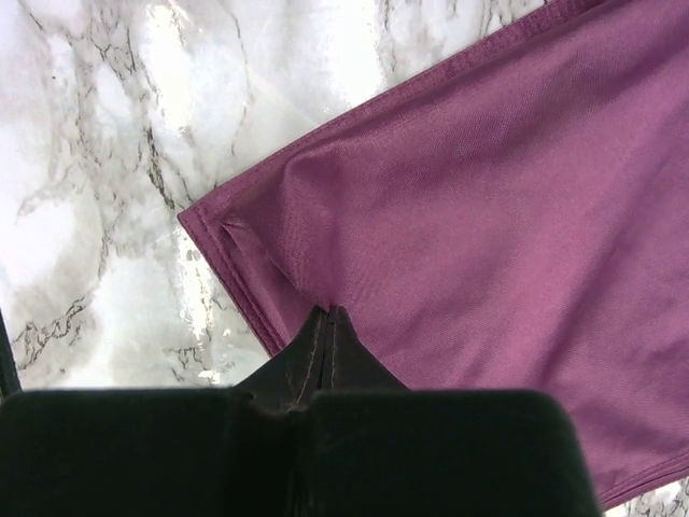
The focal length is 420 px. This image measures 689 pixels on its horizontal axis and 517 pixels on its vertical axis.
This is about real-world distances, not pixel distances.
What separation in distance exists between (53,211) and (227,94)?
80 mm

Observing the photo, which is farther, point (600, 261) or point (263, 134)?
point (600, 261)

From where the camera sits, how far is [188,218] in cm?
16.2

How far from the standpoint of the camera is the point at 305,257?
0.519 ft

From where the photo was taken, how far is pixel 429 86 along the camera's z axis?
161 mm

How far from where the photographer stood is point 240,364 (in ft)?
0.61

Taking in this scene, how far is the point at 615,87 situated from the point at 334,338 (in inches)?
5.83

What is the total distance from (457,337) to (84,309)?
0.16 m

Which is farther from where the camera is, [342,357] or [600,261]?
[600,261]

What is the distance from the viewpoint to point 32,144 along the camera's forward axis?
15.2 centimetres

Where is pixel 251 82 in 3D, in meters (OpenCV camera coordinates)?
(-0.035, -0.066, 0.155)

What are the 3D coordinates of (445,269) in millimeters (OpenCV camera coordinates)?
(41, 4, 178)

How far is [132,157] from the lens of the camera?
157mm

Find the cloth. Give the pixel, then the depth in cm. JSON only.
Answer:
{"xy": [484, 217], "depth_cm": 17.3}

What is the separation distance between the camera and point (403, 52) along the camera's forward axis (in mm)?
158

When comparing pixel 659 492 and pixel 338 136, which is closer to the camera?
pixel 338 136

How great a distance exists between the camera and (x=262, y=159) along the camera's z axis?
0.16 m

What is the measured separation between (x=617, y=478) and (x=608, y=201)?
0.519 ft
